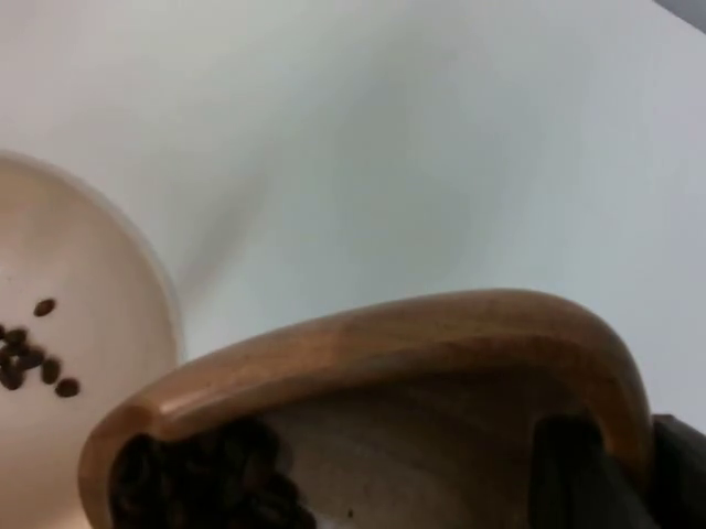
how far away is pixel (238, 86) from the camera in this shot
0.425 m.
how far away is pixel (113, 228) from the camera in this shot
0.406 m.
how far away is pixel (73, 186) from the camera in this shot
0.406 m.
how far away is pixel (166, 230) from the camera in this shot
0.411 m.
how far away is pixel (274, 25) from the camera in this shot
0.432 m.
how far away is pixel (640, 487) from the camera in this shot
0.111 m.
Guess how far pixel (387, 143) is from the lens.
0.433 m.
